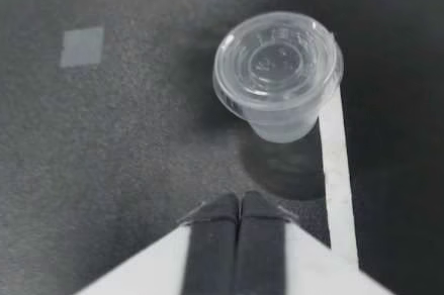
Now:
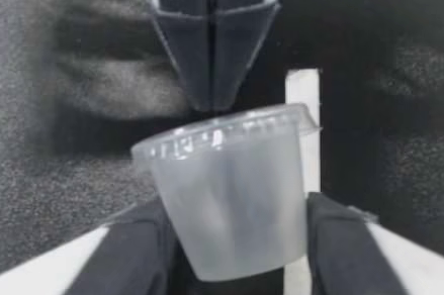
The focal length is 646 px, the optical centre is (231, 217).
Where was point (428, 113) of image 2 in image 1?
[410, 48]
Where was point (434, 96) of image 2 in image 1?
[413, 38]
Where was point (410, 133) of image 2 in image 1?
[399, 62]
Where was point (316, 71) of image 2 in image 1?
[330, 33]
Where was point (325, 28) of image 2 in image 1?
[334, 8]
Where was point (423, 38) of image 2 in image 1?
[402, 5]
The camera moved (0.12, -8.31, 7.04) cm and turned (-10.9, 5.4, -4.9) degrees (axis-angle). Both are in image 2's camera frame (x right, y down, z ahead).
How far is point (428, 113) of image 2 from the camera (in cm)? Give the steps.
Same point in image 1: (410, 48)
Lens distortion: small
Corrected for the turn = (410, 48) rotated by (10.9, -5.4, 4.9) degrees = (375, -71)
Disparity in y = -71 - 113 = -184 px
Pixels from centre = -71 - 217 = -288 px
Depth = (focal length * move down - pixels from centre * move ahead) / disparity = (646 * (-8.31) - (-288) * 7.04) / (-184) = (-5368.26 - (-2027.52)) / (-184) = -3340.74 / (-184) = 18.2 cm
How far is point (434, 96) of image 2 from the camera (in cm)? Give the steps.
Same point in image 1: (413, 38)
Lens distortion: small
Corrected for the turn = (413, 38) rotated by (10.9, -5.4, 4.9) degrees = (380, -82)
Disparity in y = -82 - 96 = -178 px
Pixels from centre = -82 - 217 = -299 px
Depth = (focal length * move down - pixels from centre * move ahead) / disparity = (646 * (-8.31) - (-299) * 7.04) / (-178) = (-5368.26 - (-2104.96)) / (-178) = -3263.3 / (-178) = 18.3 cm
